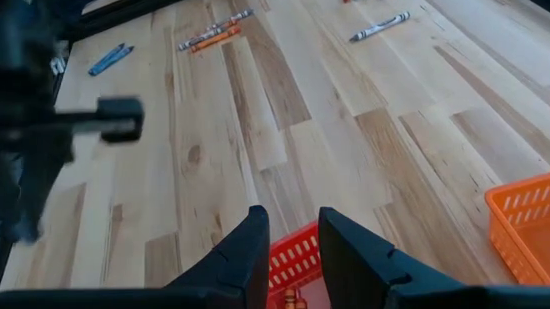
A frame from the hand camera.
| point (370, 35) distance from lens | 18.3 inches |
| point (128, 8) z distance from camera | 27.4 inches |
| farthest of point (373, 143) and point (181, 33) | Point (181, 33) |
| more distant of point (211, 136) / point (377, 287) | Point (211, 136) |
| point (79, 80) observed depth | 23.3 inches |
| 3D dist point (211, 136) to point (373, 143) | 7.9 inches |
